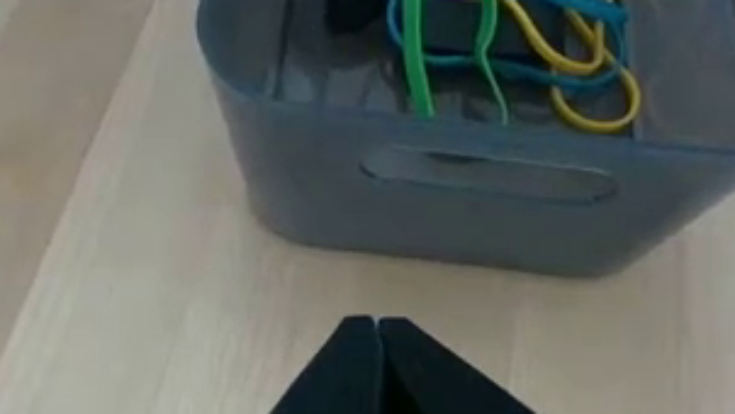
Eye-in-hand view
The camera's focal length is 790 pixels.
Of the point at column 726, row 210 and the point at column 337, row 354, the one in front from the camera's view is the point at column 337, row 354.
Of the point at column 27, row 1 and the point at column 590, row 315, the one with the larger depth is the point at column 27, row 1.
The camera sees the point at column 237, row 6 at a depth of 20.4 cm.
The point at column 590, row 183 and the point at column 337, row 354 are 11.3 cm apart.
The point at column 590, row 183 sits 18.8 cm from the camera.
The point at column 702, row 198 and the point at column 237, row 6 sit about 12.1 cm from each other.
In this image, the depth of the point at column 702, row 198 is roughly 18.6 cm.
